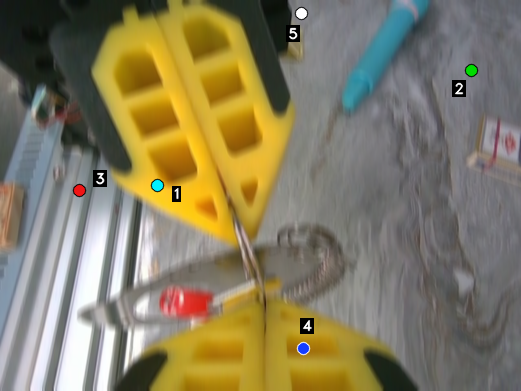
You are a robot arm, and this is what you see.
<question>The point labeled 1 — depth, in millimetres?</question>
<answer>82 mm</answer>
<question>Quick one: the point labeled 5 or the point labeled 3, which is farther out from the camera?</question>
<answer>the point labeled 5</answer>
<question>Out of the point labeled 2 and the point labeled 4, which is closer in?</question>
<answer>the point labeled 4</answer>
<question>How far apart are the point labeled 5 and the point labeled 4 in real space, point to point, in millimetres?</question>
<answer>471 mm</answer>
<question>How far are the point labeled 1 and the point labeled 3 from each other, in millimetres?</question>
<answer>275 mm</answer>
